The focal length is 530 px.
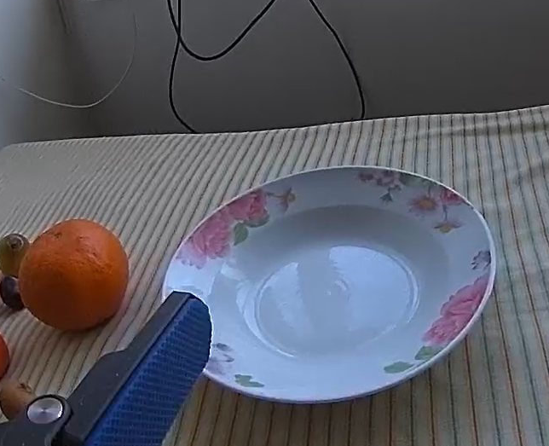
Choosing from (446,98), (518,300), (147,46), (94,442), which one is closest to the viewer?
(94,442)

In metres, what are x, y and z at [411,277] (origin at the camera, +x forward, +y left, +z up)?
(0.284, -0.075, -0.031)

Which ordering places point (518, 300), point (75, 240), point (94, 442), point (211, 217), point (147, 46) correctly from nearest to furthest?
point (94, 442) → point (518, 300) → point (75, 240) → point (211, 217) → point (147, 46)

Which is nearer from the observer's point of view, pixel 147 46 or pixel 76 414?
pixel 76 414

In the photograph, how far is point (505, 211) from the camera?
1.034 ft

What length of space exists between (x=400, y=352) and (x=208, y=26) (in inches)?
21.00

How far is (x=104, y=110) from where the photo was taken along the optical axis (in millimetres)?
770

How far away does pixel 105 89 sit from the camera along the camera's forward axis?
2.456ft

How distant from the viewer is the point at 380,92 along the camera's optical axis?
0.648 meters

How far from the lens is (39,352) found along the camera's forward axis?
0.311m

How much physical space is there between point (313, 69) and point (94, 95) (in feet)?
1.154

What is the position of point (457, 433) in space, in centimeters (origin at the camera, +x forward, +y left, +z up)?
(20.8, -7.4, -9.5)

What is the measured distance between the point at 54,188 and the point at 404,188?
34.2cm

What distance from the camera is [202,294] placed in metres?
0.292

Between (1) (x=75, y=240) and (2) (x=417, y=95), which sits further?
(2) (x=417, y=95)

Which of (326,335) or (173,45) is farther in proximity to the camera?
(173,45)

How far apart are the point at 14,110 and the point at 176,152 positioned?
319 millimetres

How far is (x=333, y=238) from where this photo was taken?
326 mm

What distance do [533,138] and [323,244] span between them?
0.626ft

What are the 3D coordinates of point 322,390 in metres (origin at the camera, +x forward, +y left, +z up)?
(0.217, -0.018, -0.071)

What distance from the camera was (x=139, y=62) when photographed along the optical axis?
2.302ft

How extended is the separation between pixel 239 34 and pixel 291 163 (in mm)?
295

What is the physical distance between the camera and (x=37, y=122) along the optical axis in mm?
684
